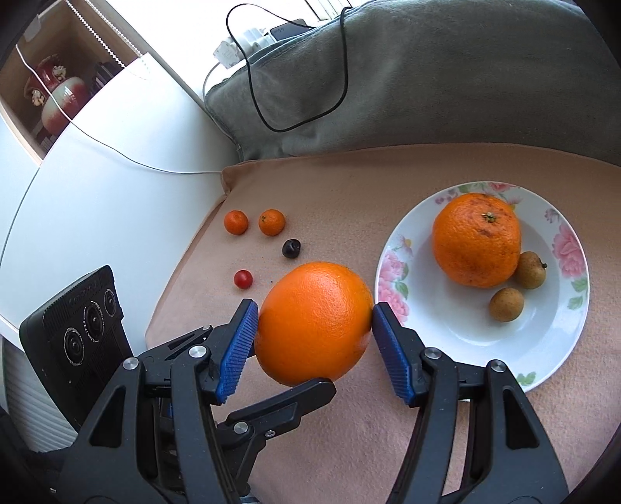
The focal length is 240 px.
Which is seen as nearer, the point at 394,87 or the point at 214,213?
the point at 394,87

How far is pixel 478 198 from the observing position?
13.8 cm

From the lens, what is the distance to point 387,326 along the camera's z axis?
0.093 m

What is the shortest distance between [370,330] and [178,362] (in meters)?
0.094

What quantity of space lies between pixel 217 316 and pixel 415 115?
0.350 m

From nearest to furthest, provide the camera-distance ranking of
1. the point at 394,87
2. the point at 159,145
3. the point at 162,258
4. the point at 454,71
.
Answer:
the point at 454,71 → the point at 394,87 → the point at 159,145 → the point at 162,258

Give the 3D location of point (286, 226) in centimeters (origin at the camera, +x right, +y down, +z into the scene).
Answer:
(-3.6, -2.6, 33.2)

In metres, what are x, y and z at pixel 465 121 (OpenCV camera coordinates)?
(0.161, -0.130, 0.188)

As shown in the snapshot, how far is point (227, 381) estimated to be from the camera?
0.225 feet

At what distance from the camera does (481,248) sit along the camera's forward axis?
12.5 centimetres

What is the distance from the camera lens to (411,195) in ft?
0.796

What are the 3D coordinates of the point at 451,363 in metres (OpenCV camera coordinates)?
(0.048, 0.041, 0.064)

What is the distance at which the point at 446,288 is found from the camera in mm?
171

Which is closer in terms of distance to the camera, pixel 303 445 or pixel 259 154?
pixel 303 445

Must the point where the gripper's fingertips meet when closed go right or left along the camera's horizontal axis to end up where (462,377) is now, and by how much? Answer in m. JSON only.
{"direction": "right", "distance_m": 0.052}

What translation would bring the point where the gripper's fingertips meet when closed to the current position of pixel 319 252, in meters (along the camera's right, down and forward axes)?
(0.007, -0.028, 0.143)

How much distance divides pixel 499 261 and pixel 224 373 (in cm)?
16.3

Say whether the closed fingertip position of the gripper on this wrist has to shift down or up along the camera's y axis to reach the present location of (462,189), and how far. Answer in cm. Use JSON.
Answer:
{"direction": "up", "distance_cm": 8.7}

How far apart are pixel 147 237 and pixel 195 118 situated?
26.6 cm

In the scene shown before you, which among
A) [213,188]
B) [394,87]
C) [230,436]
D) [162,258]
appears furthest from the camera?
[213,188]

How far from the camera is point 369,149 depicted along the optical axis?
0.993ft

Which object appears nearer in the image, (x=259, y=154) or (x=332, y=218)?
(x=332, y=218)

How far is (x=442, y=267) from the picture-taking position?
16.0cm

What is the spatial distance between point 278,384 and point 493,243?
0.216 m

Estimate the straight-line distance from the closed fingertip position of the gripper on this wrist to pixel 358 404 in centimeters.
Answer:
10.0

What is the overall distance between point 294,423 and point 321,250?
201 millimetres

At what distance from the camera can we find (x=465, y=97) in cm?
16.3
